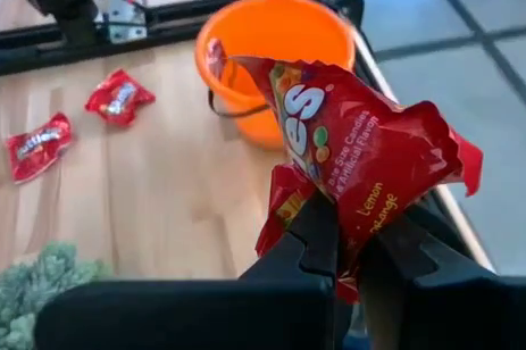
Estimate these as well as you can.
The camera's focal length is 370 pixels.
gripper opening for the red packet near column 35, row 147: 1.8 in
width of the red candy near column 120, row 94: 2.5 in
